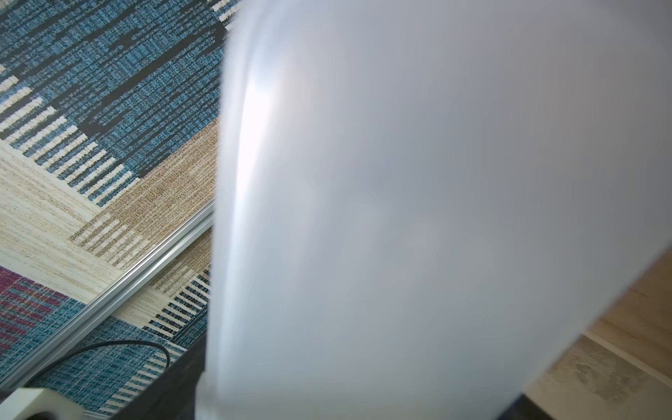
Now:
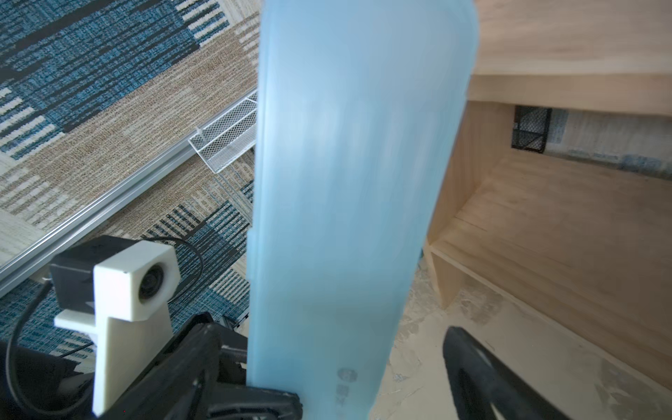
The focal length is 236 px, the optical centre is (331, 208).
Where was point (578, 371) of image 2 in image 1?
out of view
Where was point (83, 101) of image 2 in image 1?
[156, 146]
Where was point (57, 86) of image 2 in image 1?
[134, 136]
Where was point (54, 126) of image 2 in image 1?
[131, 173]
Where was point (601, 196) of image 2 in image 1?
out of view
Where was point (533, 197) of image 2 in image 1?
out of view
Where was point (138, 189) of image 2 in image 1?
[201, 227]
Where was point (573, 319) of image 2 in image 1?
out of view
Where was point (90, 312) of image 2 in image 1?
moved
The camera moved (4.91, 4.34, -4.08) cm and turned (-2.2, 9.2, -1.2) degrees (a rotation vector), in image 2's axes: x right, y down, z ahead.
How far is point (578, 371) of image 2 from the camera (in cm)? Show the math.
Same point in image 1: out of view, so can't triangulate
Depth by eye ~ 34.0 cm
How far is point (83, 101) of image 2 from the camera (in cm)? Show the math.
Same point in image 1: (156, 146)
Lens distortion: small, but non-square pixels can throw off triangulation
Depth by eye ~ 37.1 cm
